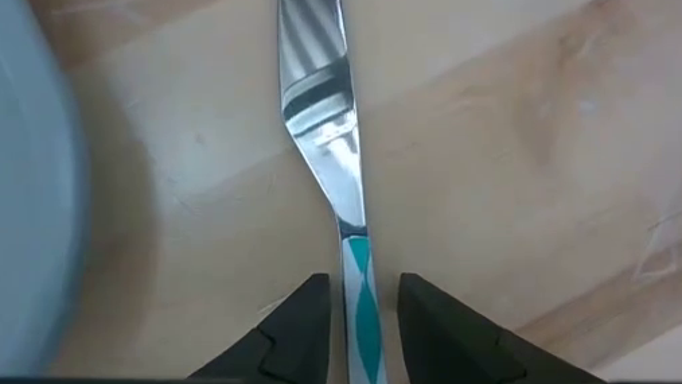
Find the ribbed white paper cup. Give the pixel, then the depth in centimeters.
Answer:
There isn't a ribbed white paper cup in this view.
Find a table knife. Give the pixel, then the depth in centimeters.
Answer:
(x=327, y=117), 11.0 cm
